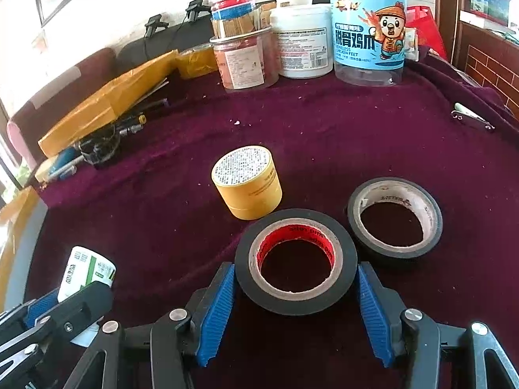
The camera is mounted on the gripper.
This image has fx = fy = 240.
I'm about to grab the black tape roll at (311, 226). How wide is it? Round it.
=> About 0.06 m.
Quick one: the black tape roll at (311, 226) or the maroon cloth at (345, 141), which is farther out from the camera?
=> The maroon cloth.
